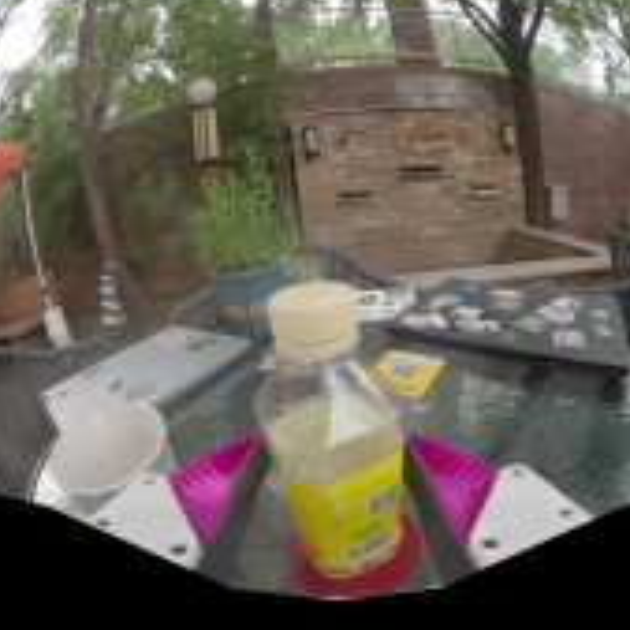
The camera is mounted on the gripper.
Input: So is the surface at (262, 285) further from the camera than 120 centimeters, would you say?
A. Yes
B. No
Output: B
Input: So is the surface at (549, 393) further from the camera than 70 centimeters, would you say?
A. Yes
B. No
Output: B
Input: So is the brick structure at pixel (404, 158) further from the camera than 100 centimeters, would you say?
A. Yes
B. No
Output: A
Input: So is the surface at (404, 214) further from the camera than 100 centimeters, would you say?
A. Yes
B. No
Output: A
